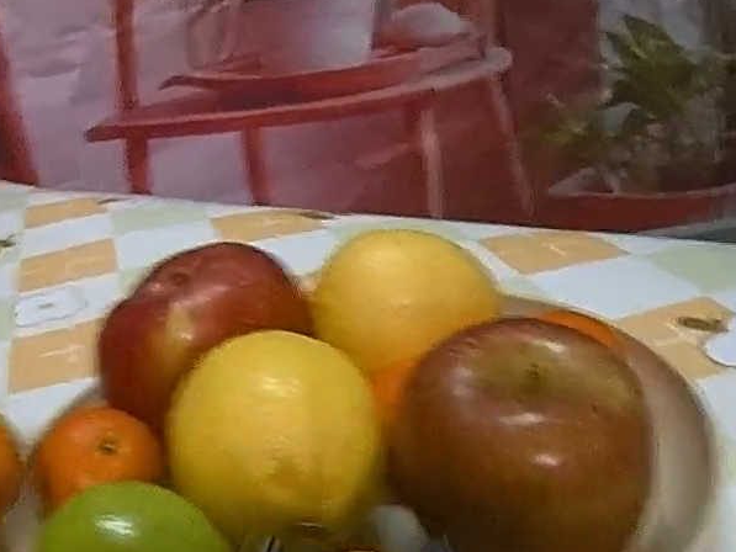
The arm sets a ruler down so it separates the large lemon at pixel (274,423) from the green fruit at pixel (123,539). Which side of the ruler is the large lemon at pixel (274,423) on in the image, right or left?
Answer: right
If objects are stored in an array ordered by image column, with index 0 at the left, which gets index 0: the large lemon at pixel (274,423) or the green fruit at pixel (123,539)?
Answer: the green fruit
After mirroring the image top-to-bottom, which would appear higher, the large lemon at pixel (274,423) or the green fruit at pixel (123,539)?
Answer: the green fruit
